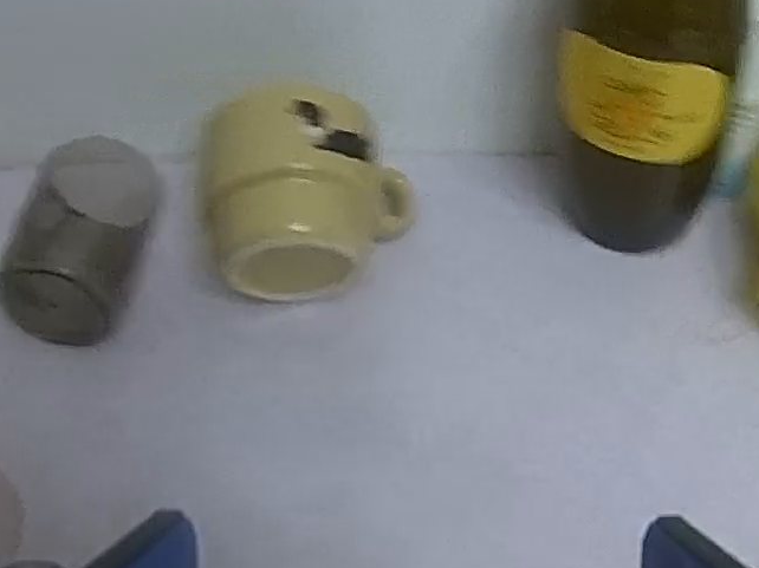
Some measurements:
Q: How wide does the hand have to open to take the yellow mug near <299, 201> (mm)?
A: About 90 millimeters.
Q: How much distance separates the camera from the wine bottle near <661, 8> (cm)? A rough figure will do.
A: About 34 centimeters.
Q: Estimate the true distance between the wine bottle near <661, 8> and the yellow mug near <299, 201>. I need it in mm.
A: About 178 millimeters.
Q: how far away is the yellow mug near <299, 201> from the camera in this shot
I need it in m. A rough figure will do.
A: About 0.39 meters.
